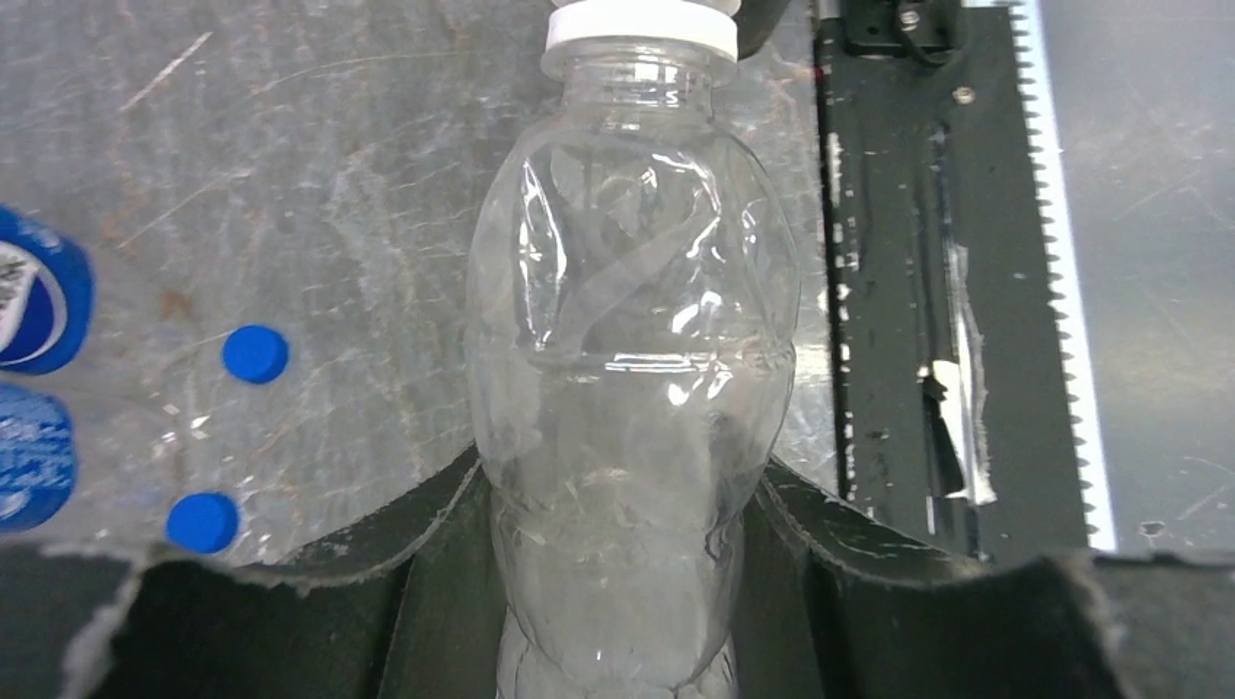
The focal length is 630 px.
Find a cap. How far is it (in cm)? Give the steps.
Position in the image: (255, 348)
Edges: (222, 354), (287, 354)
Size in pixels = 287 - 222 = 65 px
Physical size ≈ 3.2 cm
Distance from the camera = focal length · physical size / size in pixels = 630 · 3.2 / 65 = 31.0 cm
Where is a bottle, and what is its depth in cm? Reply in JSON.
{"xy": [632, 268], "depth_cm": 8.4}
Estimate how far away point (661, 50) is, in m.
0.090
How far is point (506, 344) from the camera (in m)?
0.087
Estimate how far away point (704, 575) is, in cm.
8.9
